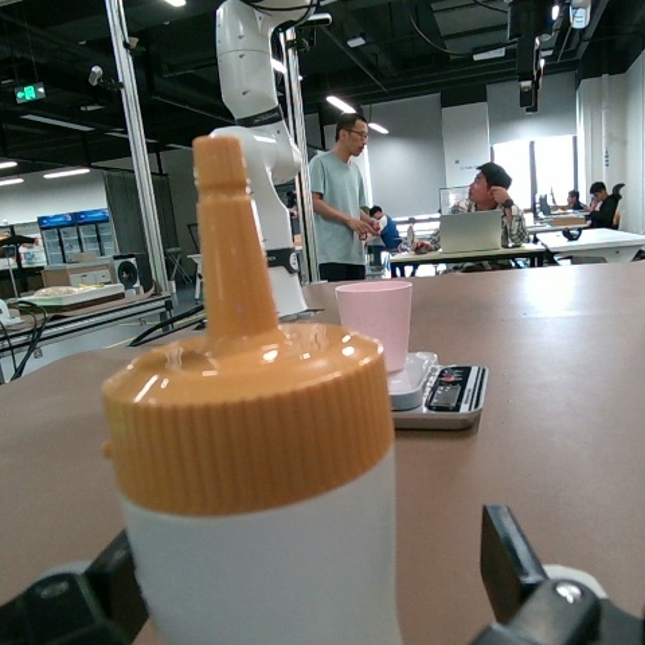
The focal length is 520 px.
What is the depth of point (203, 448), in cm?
7.7
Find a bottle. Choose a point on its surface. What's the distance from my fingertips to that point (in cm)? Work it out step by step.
Where the fingertips would meet: at (333, 514), depth ≈ 16.4 cm
Bottle: at (258, 511), depth ≈ 7.9 cm
Ahead = object depth − fingertip depth = 7.9 − 16.4 = -8.5 cm
Right of the fingertips ≈ -0.6 cm
Down from the fingertips ≈ -3.1 cm
Distance = √(ahead² + right² + down²) = √((-8.5)² + (-0.6)² + (-3.1)²) = 9.1 cm
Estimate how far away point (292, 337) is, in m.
0.096
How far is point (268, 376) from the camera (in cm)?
8.1
